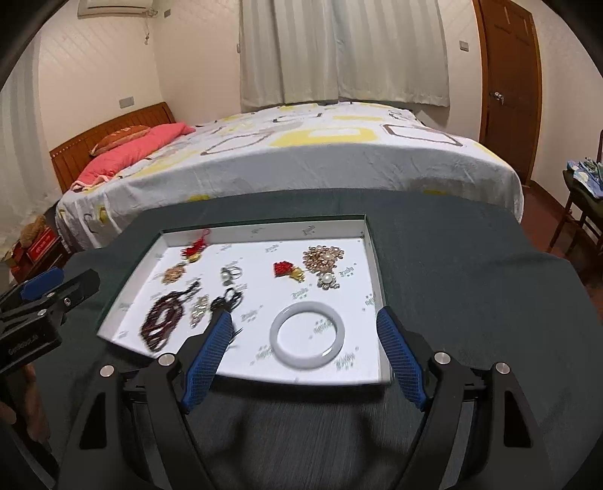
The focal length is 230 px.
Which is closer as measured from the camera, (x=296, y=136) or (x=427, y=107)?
(x=296, y=136)

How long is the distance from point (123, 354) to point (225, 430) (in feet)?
0.533

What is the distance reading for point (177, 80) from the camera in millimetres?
1464

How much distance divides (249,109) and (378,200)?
1724mm

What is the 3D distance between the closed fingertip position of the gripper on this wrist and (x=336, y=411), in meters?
0.094

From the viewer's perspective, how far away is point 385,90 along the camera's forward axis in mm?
1308

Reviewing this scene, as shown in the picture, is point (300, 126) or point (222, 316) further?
point (300, 126)

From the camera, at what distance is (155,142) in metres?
1.105

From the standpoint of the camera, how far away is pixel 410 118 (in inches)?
42.48

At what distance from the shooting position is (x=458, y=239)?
0.945 ft

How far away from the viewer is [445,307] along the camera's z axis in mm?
206

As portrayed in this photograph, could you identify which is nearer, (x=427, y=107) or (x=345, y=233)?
(x=345, y=233)

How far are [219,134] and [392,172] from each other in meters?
0.832

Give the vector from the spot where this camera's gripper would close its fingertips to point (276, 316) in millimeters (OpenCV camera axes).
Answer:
(-30, 28, 98)

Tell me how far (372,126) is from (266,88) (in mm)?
1360

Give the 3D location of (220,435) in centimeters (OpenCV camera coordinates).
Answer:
(-6.9, 15.1, 13.7)

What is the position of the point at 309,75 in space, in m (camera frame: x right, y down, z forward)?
(0.038, -1.319, 1.347)

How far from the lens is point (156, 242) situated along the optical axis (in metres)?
0.322

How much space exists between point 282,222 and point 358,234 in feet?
0.337

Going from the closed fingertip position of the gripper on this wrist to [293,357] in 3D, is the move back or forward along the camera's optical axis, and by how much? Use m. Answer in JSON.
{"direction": "forward", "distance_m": 0.057}

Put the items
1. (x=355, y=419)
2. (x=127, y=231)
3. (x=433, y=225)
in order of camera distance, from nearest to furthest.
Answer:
(x=355, y=419), (x=433, y=225), (x=127, y=231)

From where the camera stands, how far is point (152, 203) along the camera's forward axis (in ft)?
1.928

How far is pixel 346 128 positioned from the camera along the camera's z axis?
1.888ft

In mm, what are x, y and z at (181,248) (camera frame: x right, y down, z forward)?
(-202, -7, 343)

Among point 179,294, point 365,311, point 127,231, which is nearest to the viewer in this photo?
point 365,311

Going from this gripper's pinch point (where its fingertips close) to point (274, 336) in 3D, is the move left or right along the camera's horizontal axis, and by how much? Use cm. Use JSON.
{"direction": "left", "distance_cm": 2.9}

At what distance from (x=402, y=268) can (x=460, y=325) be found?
0.099 m
